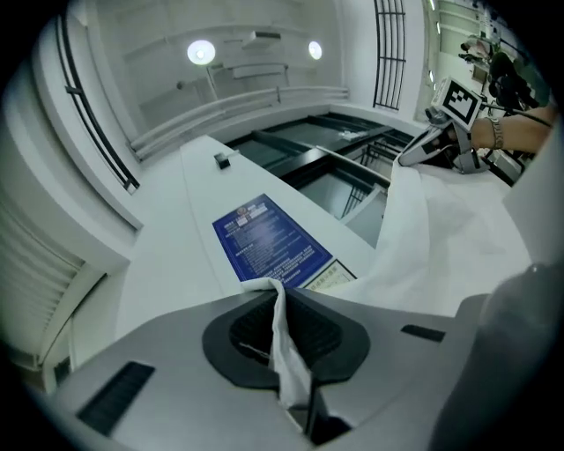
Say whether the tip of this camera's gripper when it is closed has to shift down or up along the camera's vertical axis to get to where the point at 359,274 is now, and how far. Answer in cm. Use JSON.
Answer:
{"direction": "down", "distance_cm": 11.5}

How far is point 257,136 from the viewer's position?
2448 mm

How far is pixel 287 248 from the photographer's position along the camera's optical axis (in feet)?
1.547

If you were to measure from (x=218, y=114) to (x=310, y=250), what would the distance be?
3.115 metres

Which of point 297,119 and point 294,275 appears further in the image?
point 297,119

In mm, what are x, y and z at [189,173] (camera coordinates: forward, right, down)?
(1021, -807, -449)

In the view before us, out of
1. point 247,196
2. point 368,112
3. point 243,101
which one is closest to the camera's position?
point 247,196

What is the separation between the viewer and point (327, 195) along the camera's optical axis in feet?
4.048

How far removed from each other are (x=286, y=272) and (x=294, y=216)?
0.792ft

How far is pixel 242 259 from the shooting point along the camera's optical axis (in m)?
0.467

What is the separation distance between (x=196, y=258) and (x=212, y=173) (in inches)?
26.92

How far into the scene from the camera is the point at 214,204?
68.3 cm

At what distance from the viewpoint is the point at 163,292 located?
419 mm

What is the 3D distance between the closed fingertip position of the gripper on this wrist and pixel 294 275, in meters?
0.325

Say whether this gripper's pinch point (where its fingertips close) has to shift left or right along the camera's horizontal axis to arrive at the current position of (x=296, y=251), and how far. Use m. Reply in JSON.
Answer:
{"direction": "right", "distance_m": 0.049}

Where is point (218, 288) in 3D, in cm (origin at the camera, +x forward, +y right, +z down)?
(41.4, -21.3, 22.8)

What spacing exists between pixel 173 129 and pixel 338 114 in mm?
4214

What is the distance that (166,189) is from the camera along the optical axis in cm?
93.4

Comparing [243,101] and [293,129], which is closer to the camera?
[243,101]

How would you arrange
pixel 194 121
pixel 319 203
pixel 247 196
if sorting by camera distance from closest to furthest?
pixel 247 196 → pixel 319 203 → pixel 194 121

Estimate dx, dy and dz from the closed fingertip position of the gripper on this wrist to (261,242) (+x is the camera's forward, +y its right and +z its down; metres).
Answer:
(0.390, -0.080, 0.021)

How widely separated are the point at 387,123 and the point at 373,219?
3343 mm

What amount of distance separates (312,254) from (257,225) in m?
0.251

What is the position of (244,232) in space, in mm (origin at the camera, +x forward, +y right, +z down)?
(540, -147, 37)

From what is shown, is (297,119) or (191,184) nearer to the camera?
(191,184)

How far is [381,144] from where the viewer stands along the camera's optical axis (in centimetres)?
155.1

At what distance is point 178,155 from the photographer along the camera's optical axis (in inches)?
60.92
